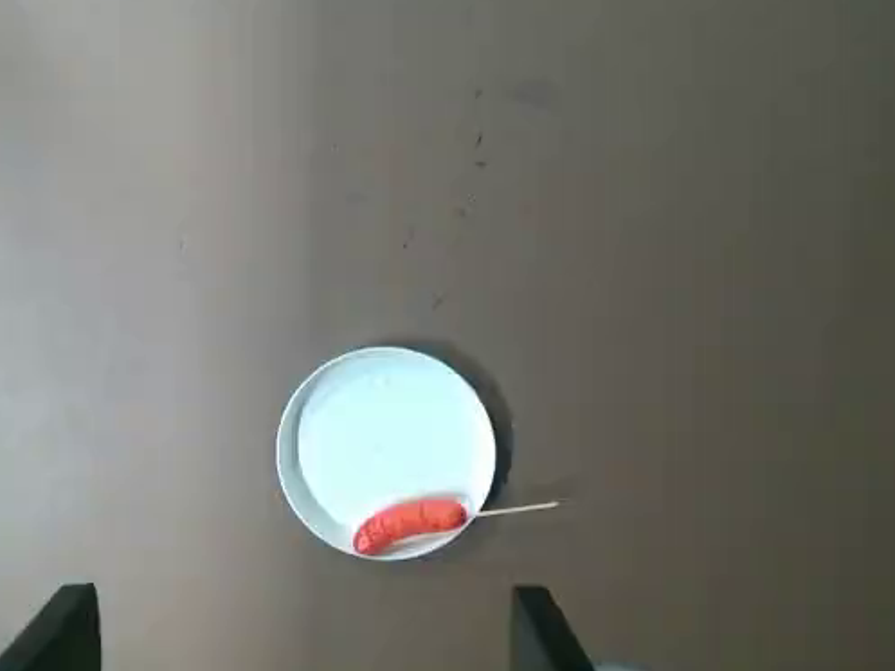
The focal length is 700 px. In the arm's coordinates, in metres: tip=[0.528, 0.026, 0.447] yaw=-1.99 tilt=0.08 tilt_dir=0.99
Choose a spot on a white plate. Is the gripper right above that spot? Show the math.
White plate: at (384, 427)
Spot straight below the gripper: (380, 359)
Error right in the picture ≈ 0.003 m
Error up in the picture ≈ -0.059 m
Picture right, in the arm's axes = (cos(yaw), sin(yaw)) = (cos(-1.99), sin(-1.99)) = (-0.407, -0.913)
Picture up, in the arm's axes = (-sin(yaw), cos(yaw)) = (0.913, -0.407)
Move = error right × picture right + error up × picture up = 0.003 × (-0.407, -0.913) + (-0.059) × (0.913, -0.407) = (-0.055, 0.021) m
Goal = tip + move = (0.528, 0.026) + (-0.055, 0.021) = (0.473, 0.047) m
Length of the move = √((-0.055)² + 0.021²) = 0.059 m
Lined up (within 0.02 m)? 0.059 ≥ 0.02, so no
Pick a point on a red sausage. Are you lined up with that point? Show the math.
Red sausage: at (404, 520)
Spot straight below the gripper: (380, 359)
Error right in the picture ≈ 0.020 m
Error up in the picture ≈ -0.134 m
Picture right, in the arm's axes = (cos(yaw), sin(yaw)) = (cos(-1.99), sin(-1.99)) = (-0.407, -0.913)
Picture up, in the arm's axes = (-sin(yaw), cos(yaw)) = (0.913, -0.407)
Move = error right × picture right + error up × picture up = 0.020 × (-0.407, -0.913) + (-0.134) × (0.913, -0.407) = (-0.130, 0.036) m
Goal = tip + move = (0.528, 0.026) + (-0.130, 0.036) = (0.398, 0.062) m
Length of the move = √((-0.130)² + 0.036²) = 0.135 m
Lined up (within 0.02 m)? 0.135 ≥ 0.02, so no
